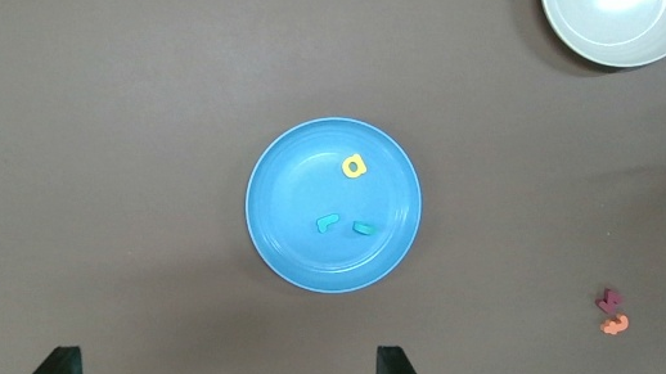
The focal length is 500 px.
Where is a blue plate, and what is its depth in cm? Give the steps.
Pixel: (300, 185)
Edge pixels: (246, 205), (421, 205)
Size in pixels = 421 − 246 = 175 px
Physical size ≈ 19.7 cm
Distance from the camera = focal length × physical size / size in pixels = 500 × 19.7 / 175 = 56.3 cm
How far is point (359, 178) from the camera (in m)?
0.572
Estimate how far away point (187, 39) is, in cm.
56.5
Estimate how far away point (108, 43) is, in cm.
56.2
